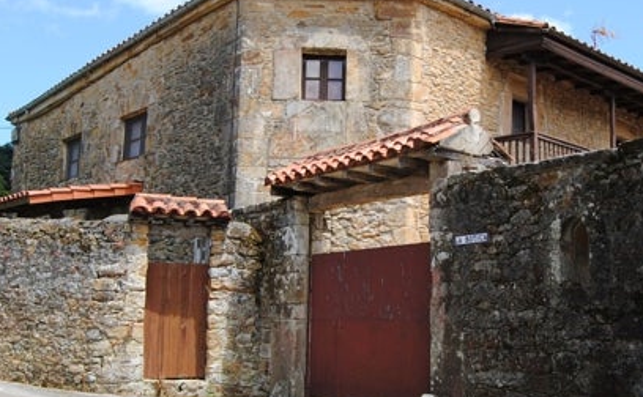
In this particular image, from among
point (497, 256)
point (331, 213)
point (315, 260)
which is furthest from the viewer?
point (331, 213)

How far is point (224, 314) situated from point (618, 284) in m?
5.45

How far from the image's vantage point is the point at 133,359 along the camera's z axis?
966 centimetres

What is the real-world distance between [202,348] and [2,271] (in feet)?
9.12

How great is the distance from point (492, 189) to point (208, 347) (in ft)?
14.7

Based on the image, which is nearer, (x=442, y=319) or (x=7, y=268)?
(x=442, y=319)

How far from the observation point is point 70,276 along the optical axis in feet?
32.6

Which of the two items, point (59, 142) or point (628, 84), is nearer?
point (628, 84)

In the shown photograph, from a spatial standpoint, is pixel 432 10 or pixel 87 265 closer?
pixel 87 265

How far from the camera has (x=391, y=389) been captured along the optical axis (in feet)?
27.9

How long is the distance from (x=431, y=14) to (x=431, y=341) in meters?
6.54

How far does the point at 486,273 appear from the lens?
24.0 ft

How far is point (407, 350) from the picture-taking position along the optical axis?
829 centimetres

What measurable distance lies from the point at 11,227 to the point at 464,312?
6.11 m

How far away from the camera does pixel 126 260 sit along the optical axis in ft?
32.2

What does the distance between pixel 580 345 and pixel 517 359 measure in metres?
0.71

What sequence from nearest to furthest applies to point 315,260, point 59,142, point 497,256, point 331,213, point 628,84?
1. point 497,256
2. point 315,260
3. point 331,213
4. point 628,84
5. point 59,142

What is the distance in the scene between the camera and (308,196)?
9.89 metres

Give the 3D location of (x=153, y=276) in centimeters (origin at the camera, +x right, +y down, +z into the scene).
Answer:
(-210, 98, 1006)

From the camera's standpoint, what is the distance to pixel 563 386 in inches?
253

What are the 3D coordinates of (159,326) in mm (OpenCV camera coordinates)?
(-2003, 1599, 9980)

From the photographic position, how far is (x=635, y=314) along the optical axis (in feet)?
19.4

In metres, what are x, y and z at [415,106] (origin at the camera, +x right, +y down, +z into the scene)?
(1.47, -1.44, 12.23)
